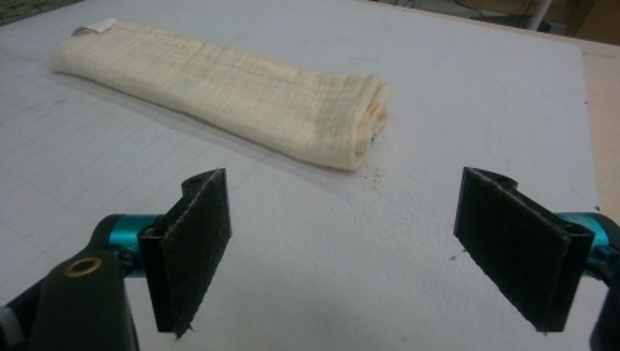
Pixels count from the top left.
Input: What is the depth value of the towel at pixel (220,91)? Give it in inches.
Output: 9.2
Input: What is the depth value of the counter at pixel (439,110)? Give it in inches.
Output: 9.9
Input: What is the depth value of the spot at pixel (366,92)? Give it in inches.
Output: 8.3
